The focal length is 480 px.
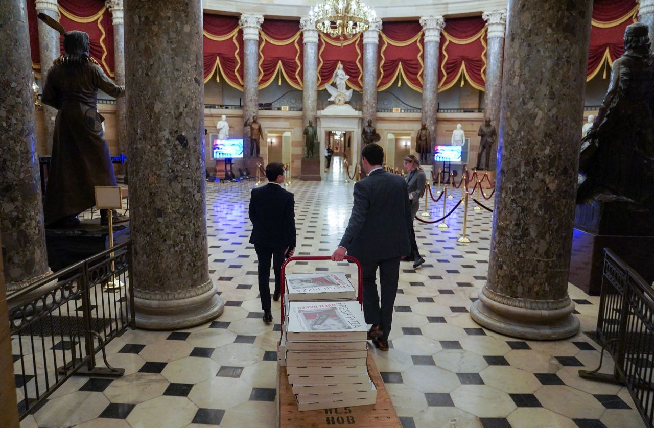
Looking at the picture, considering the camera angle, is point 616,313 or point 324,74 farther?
point 324,74

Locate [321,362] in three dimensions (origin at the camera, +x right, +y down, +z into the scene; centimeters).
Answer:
(-3, 79, 253)

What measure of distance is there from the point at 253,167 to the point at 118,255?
16867mm

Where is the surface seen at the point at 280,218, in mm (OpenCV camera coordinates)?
(-433, 40, 4414)

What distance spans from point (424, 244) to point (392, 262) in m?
4.61

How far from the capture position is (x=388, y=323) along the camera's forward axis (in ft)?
13.1

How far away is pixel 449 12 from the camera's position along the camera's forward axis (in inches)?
776

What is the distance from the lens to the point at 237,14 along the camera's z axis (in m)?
20.4

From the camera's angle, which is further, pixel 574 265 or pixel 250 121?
pixel 250 121

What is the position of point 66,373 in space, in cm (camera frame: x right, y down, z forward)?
(-173, 106, 317)

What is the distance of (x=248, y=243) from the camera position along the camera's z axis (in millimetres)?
8094

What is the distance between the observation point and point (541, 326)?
432 cm

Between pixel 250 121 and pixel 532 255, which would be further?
pixel 250 121

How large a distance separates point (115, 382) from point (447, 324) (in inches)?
117

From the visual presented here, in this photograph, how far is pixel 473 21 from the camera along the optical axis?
789 inches

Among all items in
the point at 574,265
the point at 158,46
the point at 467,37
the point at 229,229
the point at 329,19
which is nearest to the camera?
the point at 158,46

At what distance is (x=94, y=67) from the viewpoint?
5.61 m

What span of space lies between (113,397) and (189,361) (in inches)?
25.8

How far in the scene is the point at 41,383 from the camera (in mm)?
3389

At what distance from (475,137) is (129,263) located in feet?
63.8

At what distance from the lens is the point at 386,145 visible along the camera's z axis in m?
22.1

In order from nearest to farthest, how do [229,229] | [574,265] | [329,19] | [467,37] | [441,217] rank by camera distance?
1. [574,265]
2. [229,229]
3. [441,217]
4. [329,19]
5. [467,37]

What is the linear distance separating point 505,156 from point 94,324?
13.4 feet
